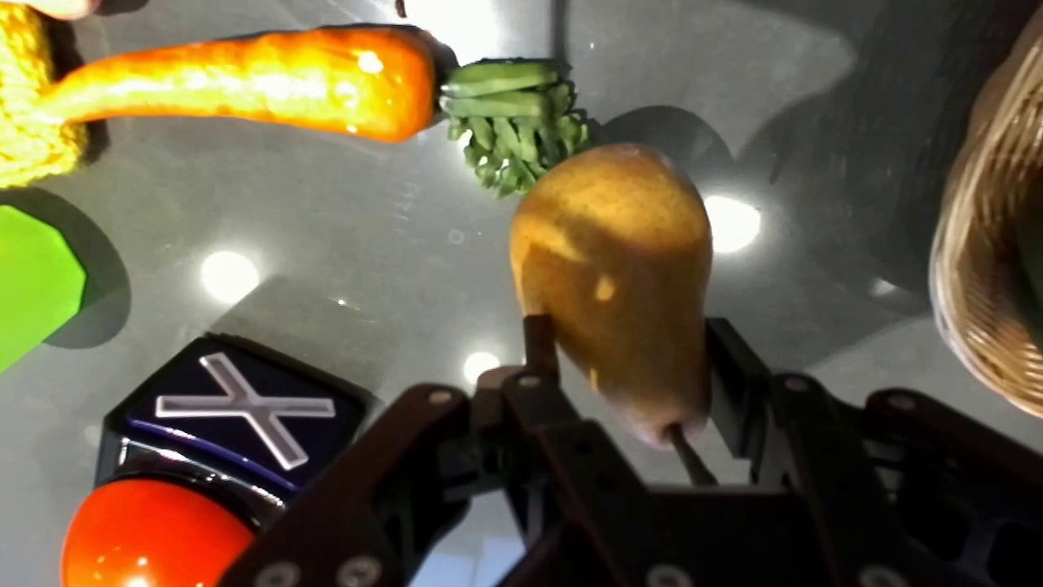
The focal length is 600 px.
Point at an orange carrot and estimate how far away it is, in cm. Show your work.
Position in the image: (335, 80)
Edge pixels: (55, 84), (435, 84)
Size in pixels = 435 - 55 = 380 px
Actual size: about 12.9 cm
Depth = focal length * actual size / size in pixels = 600 * 12.9 / 380 = 20.4 cm
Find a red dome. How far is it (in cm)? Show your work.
Position in the image: (153, 536)
Edge pixels: (67, 533), (251, 533)
Size in pixels = 251 - 67 = 184 px
Actual size: about 7.4 cm
Depth = focal length * actual size / size in pixels = 600 * 7.4 / 184 = 24.1 cm
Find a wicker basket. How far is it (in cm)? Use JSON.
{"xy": [965, 324], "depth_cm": 21.3}
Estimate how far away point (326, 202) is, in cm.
27.7
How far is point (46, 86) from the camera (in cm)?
24.5
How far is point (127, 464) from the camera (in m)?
0.25
